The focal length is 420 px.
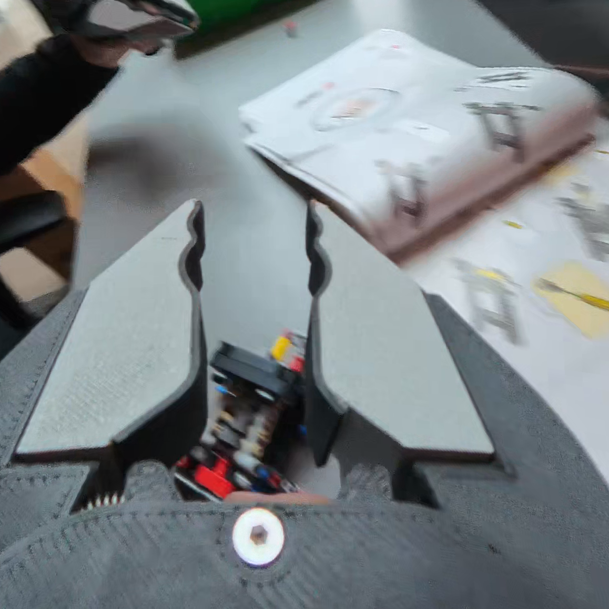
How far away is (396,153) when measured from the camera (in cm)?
30.9

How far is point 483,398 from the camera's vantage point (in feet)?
0.255

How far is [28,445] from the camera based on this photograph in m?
0.062

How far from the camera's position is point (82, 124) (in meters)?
1.909

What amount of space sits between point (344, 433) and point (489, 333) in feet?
0.736

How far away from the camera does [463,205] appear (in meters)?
0.308

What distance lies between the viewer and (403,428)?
72mm

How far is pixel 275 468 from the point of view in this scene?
0.874 ft

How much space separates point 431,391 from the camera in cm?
7.8

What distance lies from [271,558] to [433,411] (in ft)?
0.111

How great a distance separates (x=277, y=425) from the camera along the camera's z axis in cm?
25.8

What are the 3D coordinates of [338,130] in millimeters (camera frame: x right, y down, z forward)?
(29, -157, 367)

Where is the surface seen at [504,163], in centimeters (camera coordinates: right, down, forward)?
(13.7, -10.1, 30.2)

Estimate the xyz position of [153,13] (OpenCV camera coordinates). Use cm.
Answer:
(-13.2, -25.4, 32.5)

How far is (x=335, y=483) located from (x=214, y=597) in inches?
8.75
